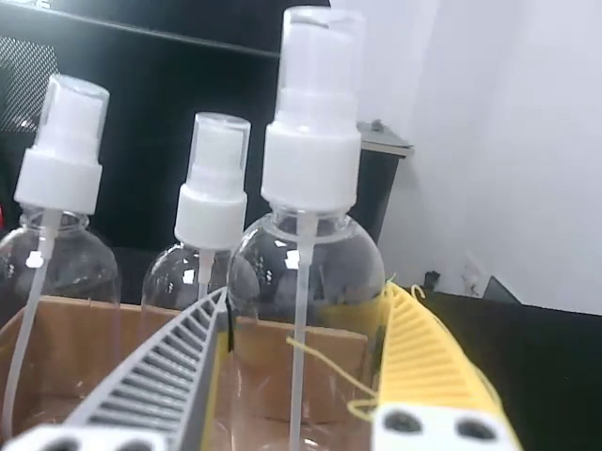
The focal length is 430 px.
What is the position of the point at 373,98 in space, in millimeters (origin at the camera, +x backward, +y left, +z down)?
(-1620, -316, -459)

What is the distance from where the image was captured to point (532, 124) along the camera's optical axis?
41.54 inches

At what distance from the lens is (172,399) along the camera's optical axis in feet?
0.272

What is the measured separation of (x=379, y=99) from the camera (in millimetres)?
1614

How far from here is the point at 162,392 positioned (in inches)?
3.31

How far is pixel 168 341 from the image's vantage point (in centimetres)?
9.9

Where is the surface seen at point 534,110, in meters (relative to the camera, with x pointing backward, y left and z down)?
(-1.050, -0.598, -0.267)

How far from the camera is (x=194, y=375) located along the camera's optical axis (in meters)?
0.090

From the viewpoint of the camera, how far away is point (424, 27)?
150.9 cm

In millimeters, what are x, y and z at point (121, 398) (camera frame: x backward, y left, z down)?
(-80, 31, 33)

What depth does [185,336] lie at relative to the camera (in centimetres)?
10.1

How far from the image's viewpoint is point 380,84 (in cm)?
160.0
